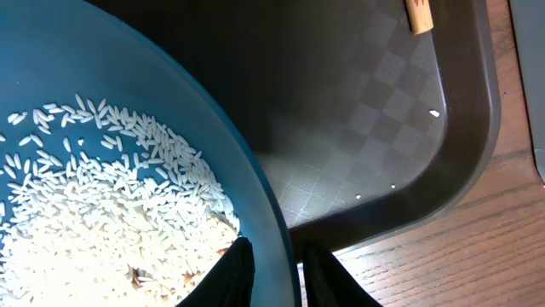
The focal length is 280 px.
If only the left half of the picture were kept, would the part of the large deep-blue bowl located at x=72, y=51 be cropped out?
A) no B) yes
-> A)
If the large deep-blue bowl located at x=72, y=51 were pushed directly toward the centre of the photo, which way would it move in the image, left or right?
A) right B) left
-> A)
